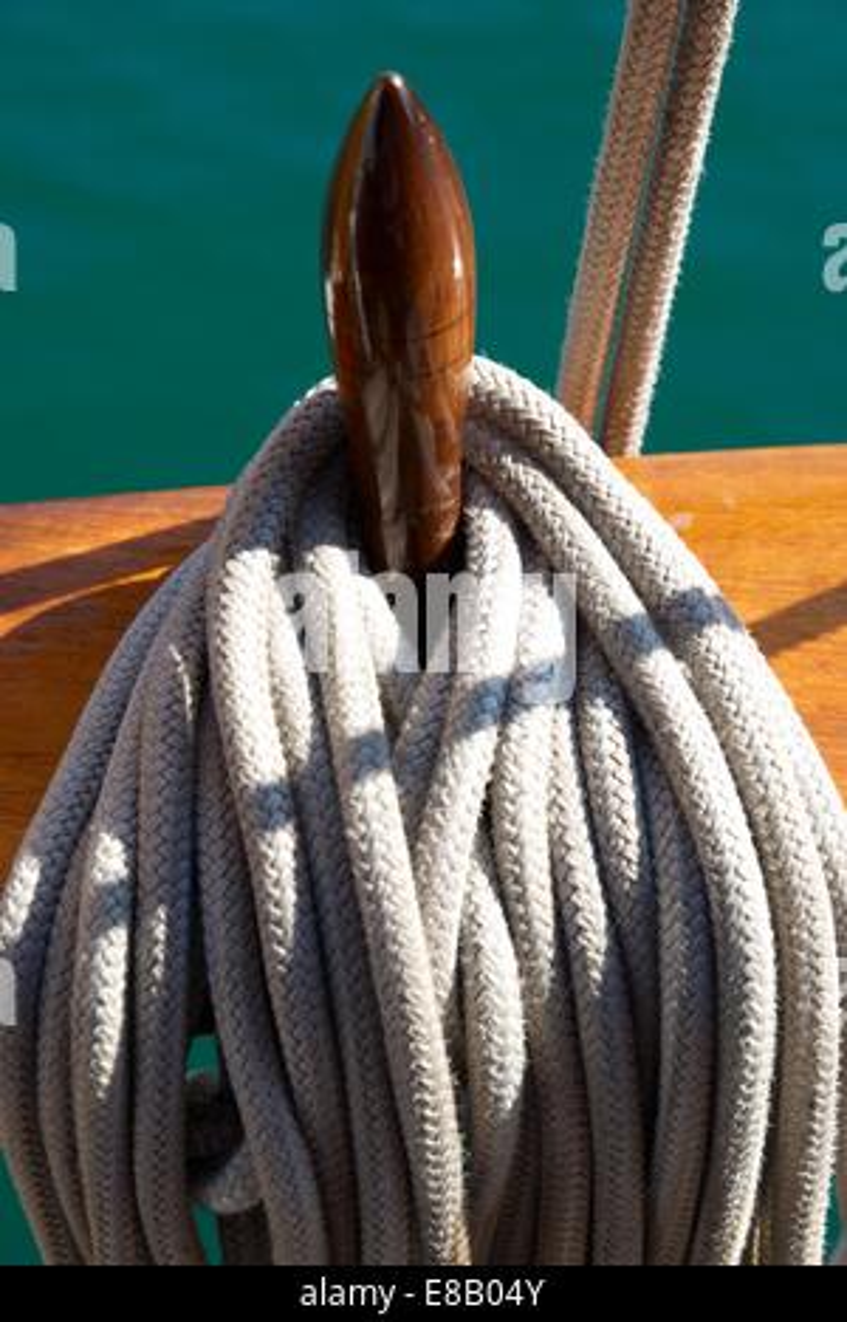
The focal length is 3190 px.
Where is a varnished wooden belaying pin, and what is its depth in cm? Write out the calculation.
Location: (399, 323)
Edge pixels: (393, 74), (410, 572)
Size in pixels = sqrt((410 - 393)**2 + (572 - 74)**2) = 498 px
Actual size ~ 15.5 cm
Distance = focal length * actual size / size in pixels = 3190 * 15.5 / 498 = 99.3 cm
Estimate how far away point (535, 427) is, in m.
1.10
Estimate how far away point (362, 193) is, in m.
0.97
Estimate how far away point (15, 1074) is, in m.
1.05
